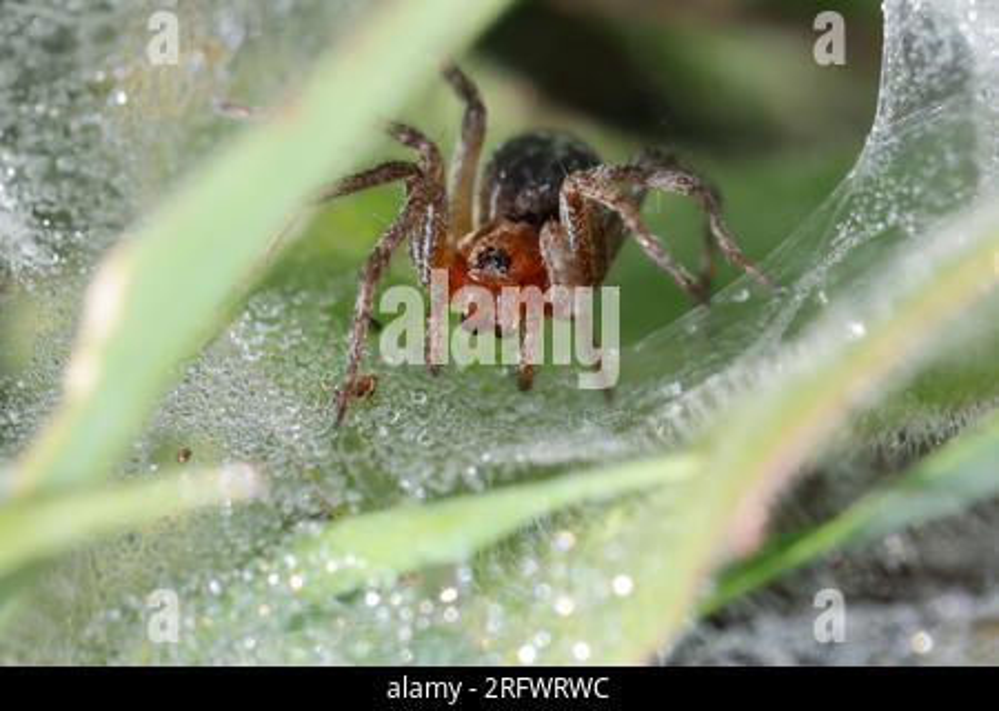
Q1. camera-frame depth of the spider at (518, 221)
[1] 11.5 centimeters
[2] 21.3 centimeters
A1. 1

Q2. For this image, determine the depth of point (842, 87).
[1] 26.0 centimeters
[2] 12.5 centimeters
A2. 2

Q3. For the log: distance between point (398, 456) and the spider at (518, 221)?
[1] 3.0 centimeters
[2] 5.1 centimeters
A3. 1

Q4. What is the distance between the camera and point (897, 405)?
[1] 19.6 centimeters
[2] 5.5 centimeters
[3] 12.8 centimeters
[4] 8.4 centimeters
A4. 4

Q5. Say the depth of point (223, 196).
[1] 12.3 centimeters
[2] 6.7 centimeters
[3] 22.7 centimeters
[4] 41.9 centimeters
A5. 2

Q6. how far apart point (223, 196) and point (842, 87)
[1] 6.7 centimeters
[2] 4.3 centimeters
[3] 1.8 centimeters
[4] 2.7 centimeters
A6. 1

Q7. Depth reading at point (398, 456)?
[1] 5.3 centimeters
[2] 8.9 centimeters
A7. 2

